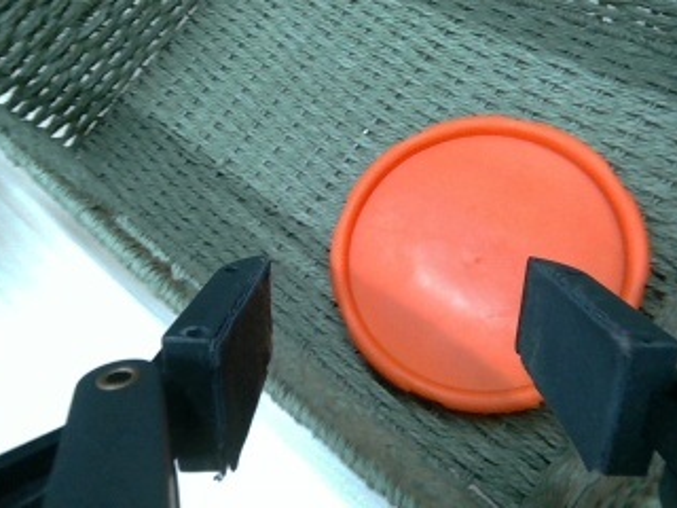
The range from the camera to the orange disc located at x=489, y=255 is 0.227 m.
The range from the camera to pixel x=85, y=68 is 0.321 m.
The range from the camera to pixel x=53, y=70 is 0.306 m.
